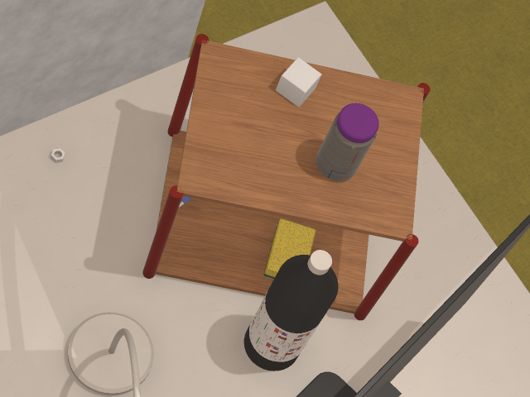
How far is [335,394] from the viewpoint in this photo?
2203mm

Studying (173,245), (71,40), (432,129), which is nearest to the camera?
(173,245)

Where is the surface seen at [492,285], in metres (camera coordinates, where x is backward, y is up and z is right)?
(-2.356, -0.141, 0.367)

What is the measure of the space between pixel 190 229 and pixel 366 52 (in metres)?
1.177

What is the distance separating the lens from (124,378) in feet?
7.005

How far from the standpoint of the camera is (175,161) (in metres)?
2.327

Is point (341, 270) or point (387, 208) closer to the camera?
point (387, 208)

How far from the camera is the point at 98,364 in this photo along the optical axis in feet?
7.010

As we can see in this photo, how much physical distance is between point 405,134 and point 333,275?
253 millimetres

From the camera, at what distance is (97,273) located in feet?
7.288

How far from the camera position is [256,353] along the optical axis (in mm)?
2181

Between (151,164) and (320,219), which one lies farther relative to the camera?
(151,164)

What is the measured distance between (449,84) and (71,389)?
1.503 meters

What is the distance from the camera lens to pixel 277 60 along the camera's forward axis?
2.133 m

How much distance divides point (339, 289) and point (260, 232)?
15.3 cm

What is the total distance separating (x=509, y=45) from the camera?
3.432m

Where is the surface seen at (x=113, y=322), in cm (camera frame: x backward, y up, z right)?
(-217.2, -18.4, -22.5)
